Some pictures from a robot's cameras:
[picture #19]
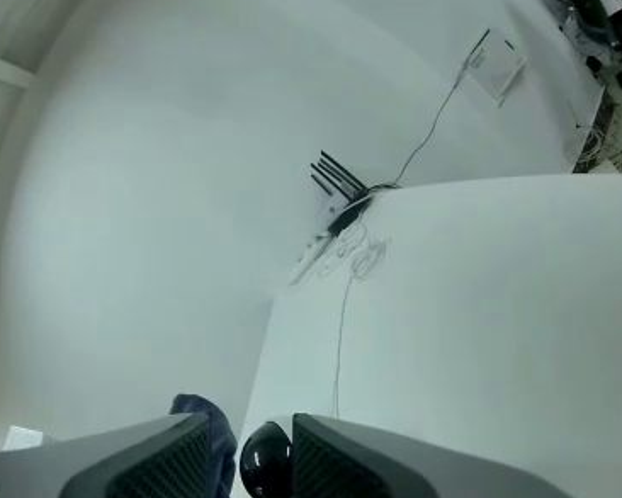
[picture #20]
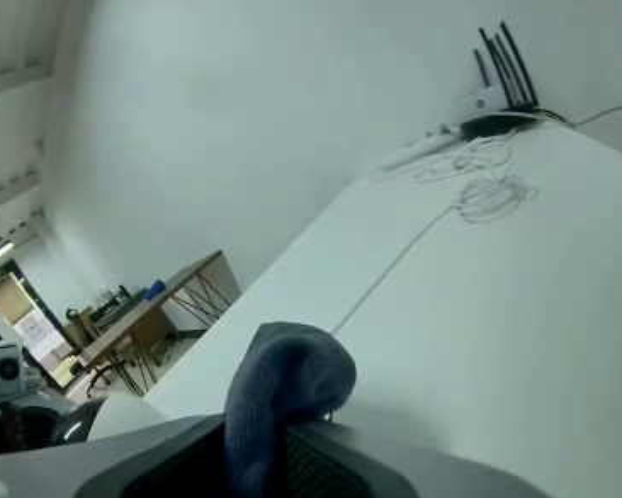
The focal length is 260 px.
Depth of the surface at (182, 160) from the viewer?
124.9 cm.
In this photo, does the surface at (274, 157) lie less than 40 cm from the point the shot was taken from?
No.
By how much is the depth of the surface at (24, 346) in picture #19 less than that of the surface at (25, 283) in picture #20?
148.6 cm.
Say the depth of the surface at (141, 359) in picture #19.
112.3 cm.
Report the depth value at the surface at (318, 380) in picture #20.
9.6 cm.
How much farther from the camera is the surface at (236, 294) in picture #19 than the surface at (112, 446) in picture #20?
107.0 cm.
